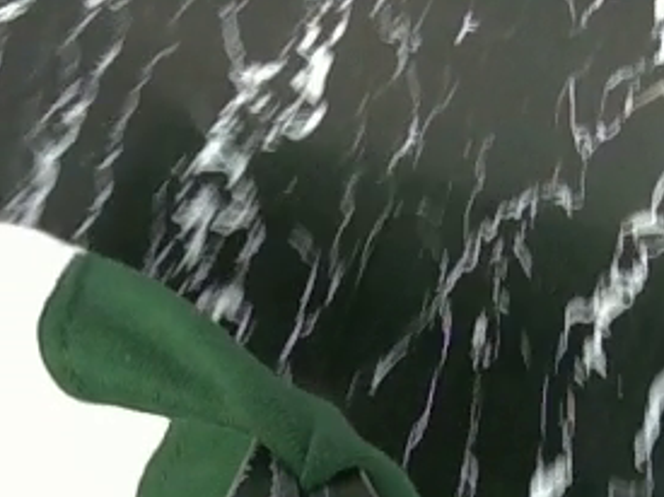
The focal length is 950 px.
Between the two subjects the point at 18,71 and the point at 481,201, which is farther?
the point at 18,71

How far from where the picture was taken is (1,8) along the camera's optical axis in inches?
22.48

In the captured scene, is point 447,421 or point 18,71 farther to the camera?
point 18,71

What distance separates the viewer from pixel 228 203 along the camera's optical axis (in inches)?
20.43

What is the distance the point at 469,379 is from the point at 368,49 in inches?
7.36

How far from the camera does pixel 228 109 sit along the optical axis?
0.530 meters

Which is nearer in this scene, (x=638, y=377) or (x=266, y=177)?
(x=638, y=377)

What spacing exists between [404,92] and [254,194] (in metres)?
0.097

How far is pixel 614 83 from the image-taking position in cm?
49.5

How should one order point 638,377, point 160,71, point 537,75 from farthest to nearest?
point 160,71
point 537,75
point 638,377

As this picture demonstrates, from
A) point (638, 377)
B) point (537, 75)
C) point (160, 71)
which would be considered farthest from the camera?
point (160, 71)

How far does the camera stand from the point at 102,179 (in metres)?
0.535

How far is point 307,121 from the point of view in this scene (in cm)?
52.0

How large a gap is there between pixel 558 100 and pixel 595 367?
140mm

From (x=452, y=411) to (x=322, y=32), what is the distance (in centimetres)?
21.8

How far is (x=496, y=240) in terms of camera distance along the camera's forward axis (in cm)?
48.8

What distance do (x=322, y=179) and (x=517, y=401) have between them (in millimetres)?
155

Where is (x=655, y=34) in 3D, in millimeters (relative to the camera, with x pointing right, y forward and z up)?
(166, 497, 109)

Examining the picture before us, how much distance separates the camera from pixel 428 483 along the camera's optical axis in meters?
0.468

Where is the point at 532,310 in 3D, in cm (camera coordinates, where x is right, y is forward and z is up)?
(10.1, 47.7, -3.2)

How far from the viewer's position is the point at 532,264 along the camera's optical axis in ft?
1.583

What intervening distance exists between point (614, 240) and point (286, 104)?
7.41 inches

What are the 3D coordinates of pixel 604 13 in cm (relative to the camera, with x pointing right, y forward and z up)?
(14.2, 50.4, 12.1)
